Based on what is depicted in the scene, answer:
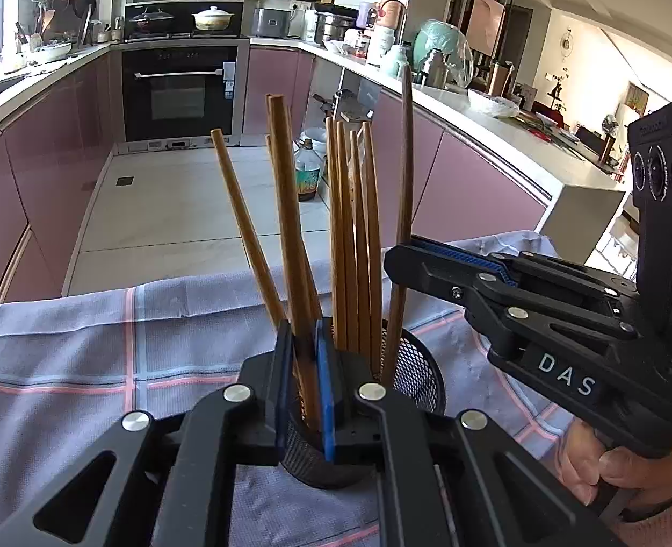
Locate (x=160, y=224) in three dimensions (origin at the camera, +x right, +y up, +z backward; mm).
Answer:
(-832, 222, -1401)

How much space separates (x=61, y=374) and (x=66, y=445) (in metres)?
0.062

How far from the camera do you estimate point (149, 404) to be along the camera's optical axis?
20.1 centimetres

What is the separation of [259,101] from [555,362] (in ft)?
7.510

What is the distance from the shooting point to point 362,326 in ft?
0.578

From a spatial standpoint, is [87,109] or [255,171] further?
[255,171]

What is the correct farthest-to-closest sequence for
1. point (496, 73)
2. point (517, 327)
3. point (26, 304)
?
point (496, 73) → point (26, 304) → point (517, 327)

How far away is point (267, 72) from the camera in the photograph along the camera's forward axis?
1.824 metres

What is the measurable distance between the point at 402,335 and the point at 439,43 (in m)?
1.570

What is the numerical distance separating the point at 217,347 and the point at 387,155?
110.7 cm

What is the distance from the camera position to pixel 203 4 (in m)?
1.566

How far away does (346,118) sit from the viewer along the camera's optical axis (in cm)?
152.4

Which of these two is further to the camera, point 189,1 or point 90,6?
point 189,1

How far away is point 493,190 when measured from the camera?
0.761m

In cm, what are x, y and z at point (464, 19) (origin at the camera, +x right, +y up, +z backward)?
(144.5, 258.6, -251.5)

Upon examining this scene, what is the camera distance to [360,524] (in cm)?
17.8

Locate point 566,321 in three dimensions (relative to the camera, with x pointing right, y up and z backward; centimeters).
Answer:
(7.9, -1.8, -9.3)

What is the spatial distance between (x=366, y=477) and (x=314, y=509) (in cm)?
4.3

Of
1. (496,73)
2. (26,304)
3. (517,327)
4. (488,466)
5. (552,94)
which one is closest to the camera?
(488,466)

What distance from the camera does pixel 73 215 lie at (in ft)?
3.464

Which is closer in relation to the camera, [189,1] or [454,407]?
[454,407]

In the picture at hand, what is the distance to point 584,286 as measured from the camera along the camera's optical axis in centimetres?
12.2

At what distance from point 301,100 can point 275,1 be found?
925 millimetres
